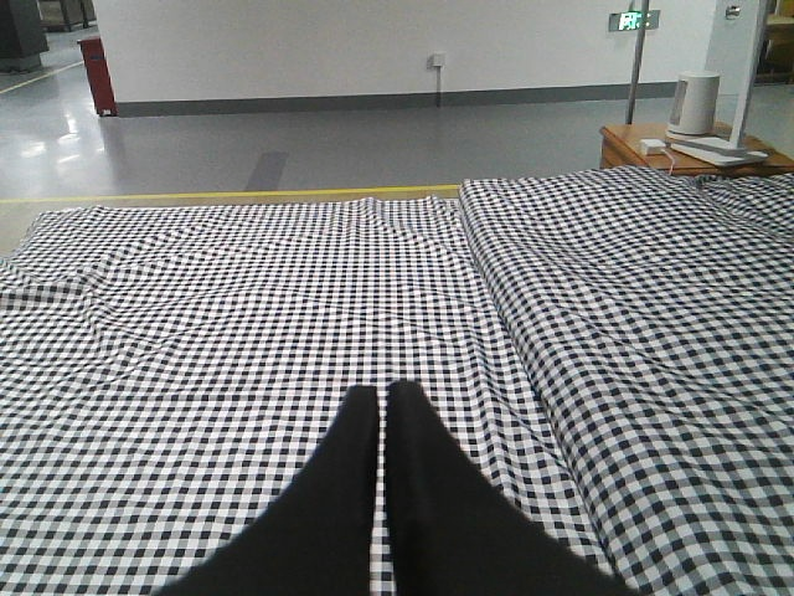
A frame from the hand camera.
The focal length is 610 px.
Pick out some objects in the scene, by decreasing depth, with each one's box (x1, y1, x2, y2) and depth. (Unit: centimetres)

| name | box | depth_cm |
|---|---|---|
| wooden table | [600, 123, 794, 178] | 195.4 |
| white cylindrical device | [667, 71, 720, 135] | 188.6 |
| black and white checkered tablecloth | [0, 199, 609, 595] | 90.0 |
| black and white checkered tablecloth | [462, 168, 794, 595] | 86.2 |

